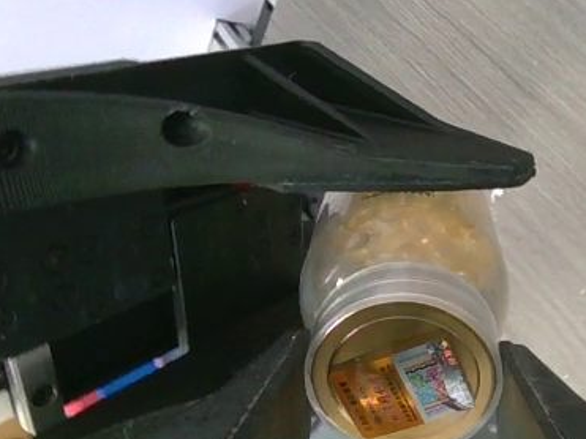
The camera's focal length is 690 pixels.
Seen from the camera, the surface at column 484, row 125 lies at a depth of 45 centimetres.
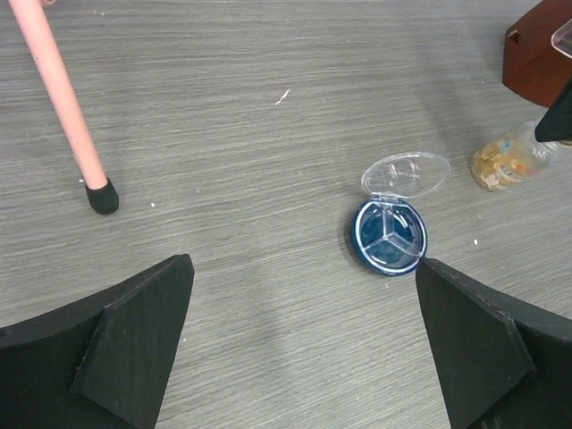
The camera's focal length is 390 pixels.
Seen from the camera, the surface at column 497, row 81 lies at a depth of 46 centimetres.
